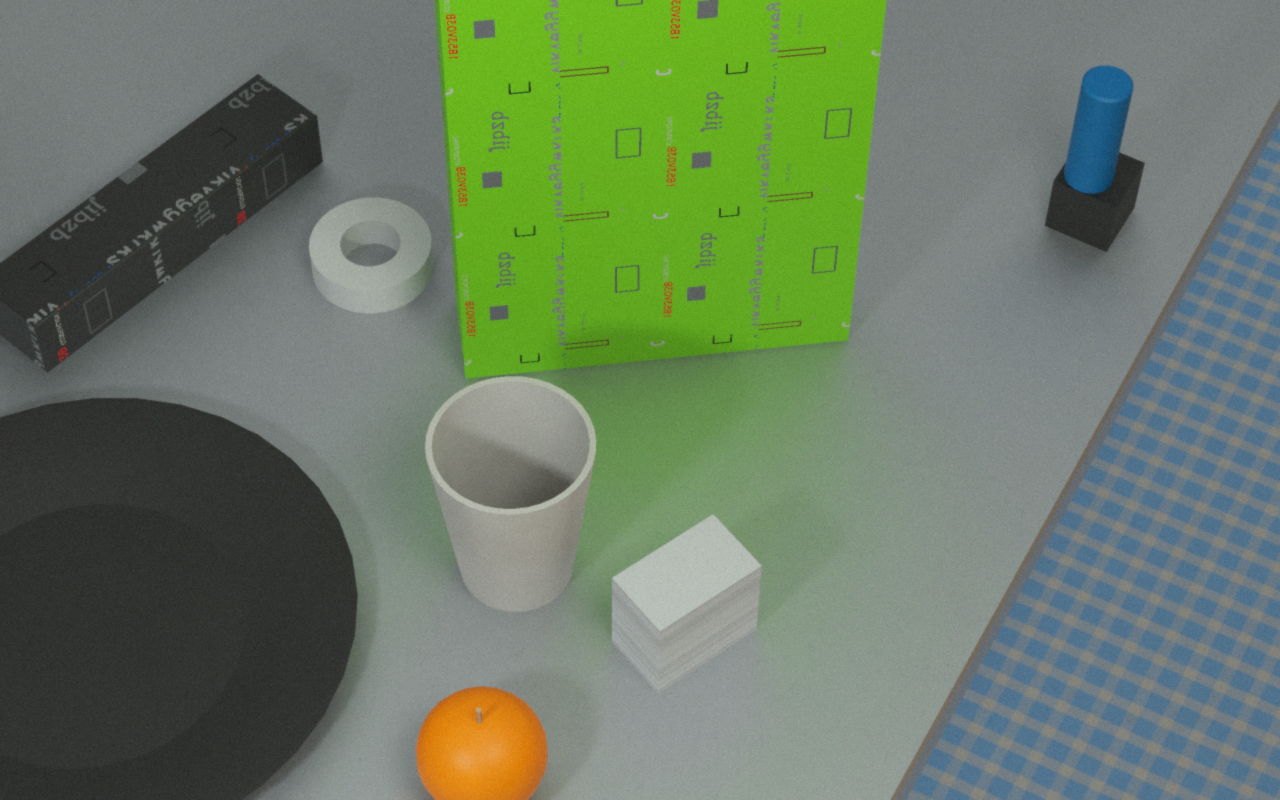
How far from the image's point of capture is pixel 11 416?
1369mm

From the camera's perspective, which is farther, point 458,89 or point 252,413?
point 252,413

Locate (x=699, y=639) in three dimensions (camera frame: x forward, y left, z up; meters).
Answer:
(1.286, -0.028, -0.113)

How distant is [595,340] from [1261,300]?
1.02m

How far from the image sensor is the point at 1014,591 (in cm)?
134.7

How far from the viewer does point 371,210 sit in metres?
1.45

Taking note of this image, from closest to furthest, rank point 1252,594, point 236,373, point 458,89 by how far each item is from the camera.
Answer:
point 458,89, point 236,373, point 1252,594

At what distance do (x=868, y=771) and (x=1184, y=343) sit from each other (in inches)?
41.06

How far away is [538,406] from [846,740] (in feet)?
0.70

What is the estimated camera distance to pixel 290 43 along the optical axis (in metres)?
1.55

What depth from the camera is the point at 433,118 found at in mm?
1520

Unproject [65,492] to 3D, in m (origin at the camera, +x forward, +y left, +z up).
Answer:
(1.357, 0.287, -0.046)

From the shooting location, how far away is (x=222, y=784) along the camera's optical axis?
4.092 feet

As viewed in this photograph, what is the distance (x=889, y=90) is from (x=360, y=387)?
35.6cm

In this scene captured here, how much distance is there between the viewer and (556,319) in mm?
1380

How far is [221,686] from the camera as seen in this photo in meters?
1.29

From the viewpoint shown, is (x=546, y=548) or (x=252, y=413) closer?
(x=546, y=548)

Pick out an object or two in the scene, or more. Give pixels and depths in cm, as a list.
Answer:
- cube (1095,209): 144.6 cm
- box (154,220): 142.2 cm
